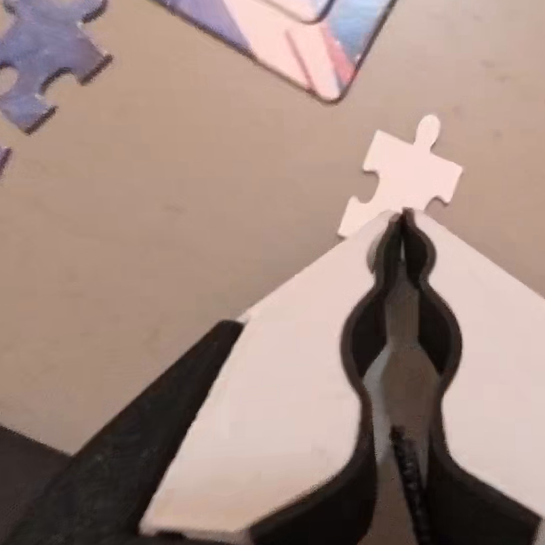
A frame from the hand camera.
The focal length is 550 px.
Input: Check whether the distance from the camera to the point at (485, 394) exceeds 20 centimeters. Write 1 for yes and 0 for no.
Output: 0
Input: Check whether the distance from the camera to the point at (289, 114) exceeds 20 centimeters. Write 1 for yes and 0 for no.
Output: 0
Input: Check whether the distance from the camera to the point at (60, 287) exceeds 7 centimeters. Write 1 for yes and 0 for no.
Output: 1
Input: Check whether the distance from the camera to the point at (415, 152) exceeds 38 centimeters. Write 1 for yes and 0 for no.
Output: 0
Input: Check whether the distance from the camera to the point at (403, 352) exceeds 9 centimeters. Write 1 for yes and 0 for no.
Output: 1
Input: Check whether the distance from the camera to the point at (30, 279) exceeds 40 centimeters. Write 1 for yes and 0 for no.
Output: 0
